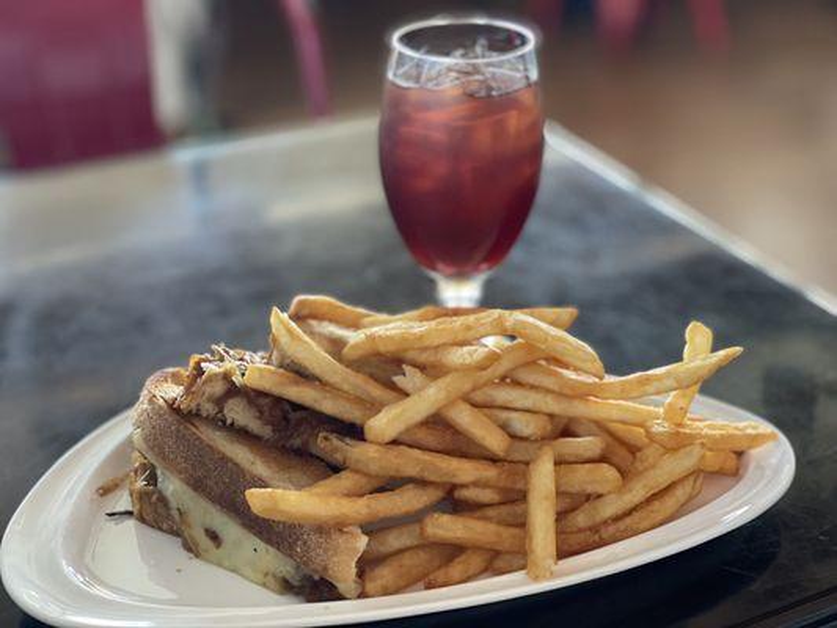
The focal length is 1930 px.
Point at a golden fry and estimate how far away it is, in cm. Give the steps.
Position in the image: (475, 332)
Opposite edges: (355, 335), (597, 357)
Apparent size = √((597 - 355)² + (357 - 335)²) = 243 px
True size ≈ 8.5 cm
Distance = focal length · true size / apparent size = 1930 · 8.5 / 243 = 67.5 cm
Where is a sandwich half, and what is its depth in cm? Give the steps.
Position in the image: (230, 460)
Opposite edges: (154, 376), (333, 595)
Apparent size = √((333 - 154)² + (595 - 376)²) = 283 px
True size ≈ 9.9 cm
Distance = focal length · true size / apparent size = 1930 · 9.9 / 283 = 67.5 cm
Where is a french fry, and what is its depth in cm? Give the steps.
Position in the image: (459, 467)
Opposite edges: (317, 448), (619, 485)
Apparent size = √((619 - 317)² + (485 - 448)²) = 304 px
True size ≈ 10.3 cm
Distance = focal length · true size / apparent size = 1930 · 10.3 / 304 = 65.4 cm
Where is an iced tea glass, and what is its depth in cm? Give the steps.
Position in the image: (460, 146)
Opposite edges: (457, 303), (464, 18)
Apparent size = √((464 - 457)² + (303 - 18)²) = 285 px
True size ≈ 11.9 cm
Distance = focal length · true size / apparent size = 1930 · 11.9 / 285 = 80.6 cm
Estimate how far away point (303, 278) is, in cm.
91.5
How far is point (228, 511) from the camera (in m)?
0.667
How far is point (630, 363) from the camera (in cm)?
81.7
